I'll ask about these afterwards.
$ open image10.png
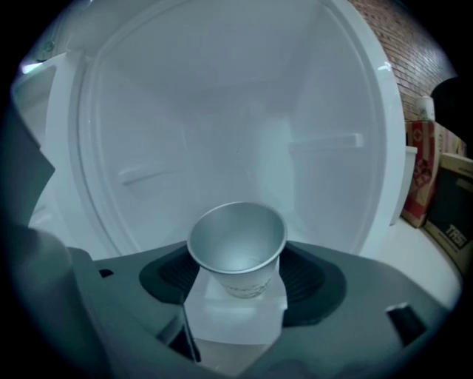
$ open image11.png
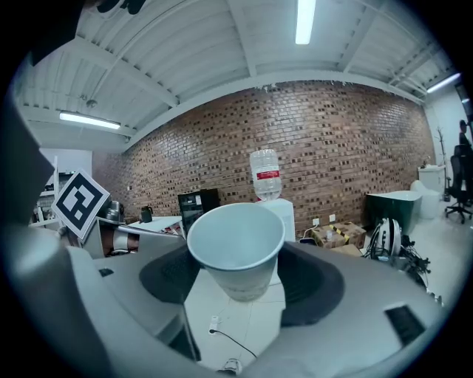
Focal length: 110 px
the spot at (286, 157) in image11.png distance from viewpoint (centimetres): 127.3
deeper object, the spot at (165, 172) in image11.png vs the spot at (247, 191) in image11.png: spot at (165, 172) in image11.png
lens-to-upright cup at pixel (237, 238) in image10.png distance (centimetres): 10.1
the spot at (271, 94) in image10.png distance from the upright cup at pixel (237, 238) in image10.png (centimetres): 23.0
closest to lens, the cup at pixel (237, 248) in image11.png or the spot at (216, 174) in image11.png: cup at pixel (237, 248) in image11.png
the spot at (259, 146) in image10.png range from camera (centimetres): 19.3
